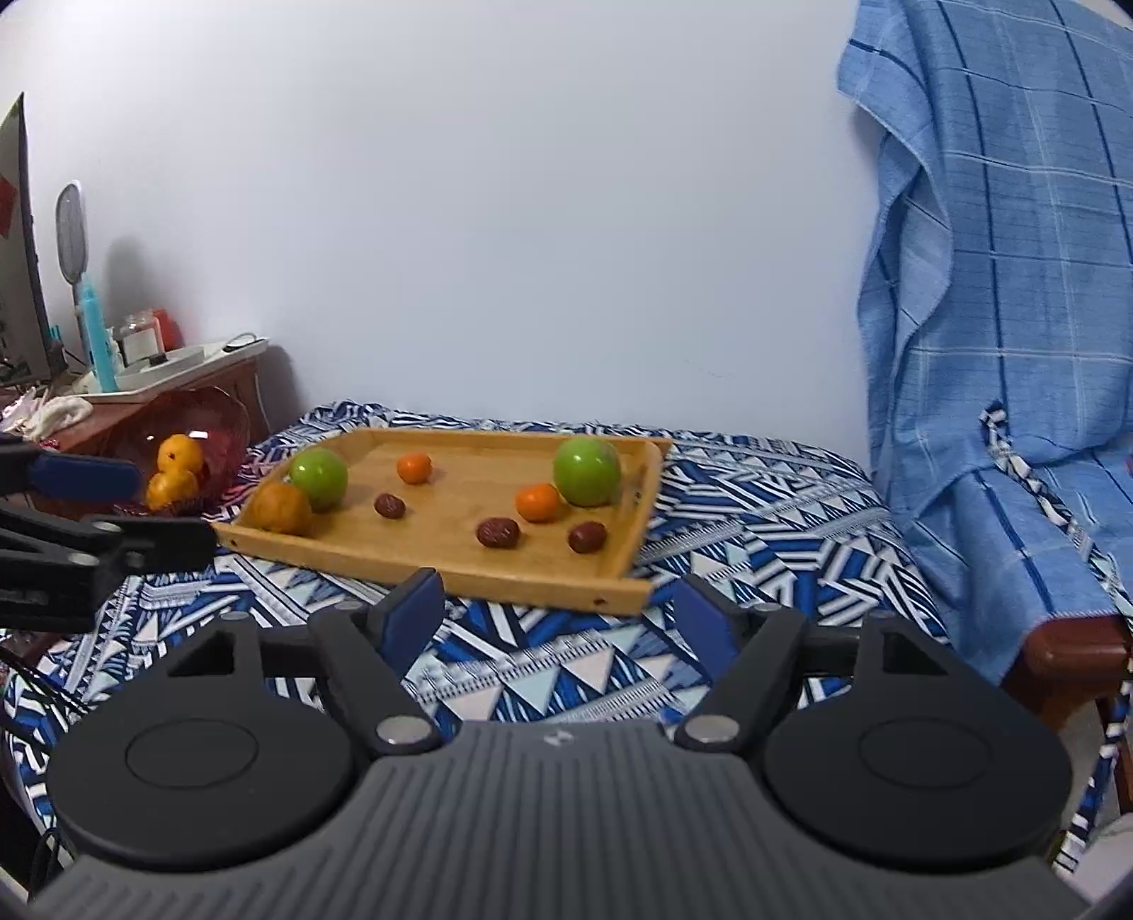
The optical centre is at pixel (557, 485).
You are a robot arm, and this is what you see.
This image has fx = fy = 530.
Question: Give three numbers, x, y, z, in cm: the position of the green apple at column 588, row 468 relative to the camera, with axes x right, y down, z forward.
Answer: [2.3, 1.4, 42.2]

